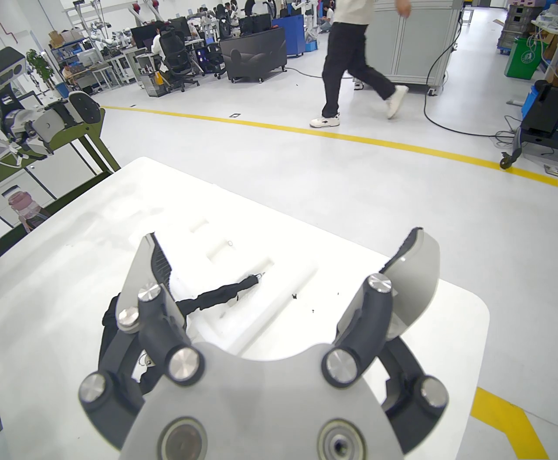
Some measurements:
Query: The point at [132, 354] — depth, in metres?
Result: 0.076 metres
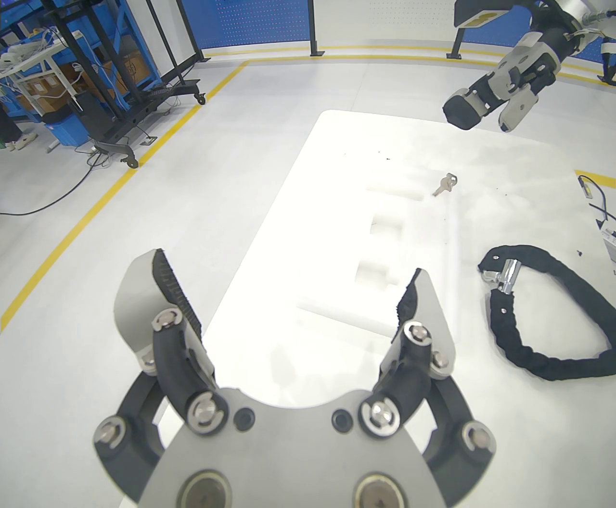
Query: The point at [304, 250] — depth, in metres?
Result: 0.355 metres
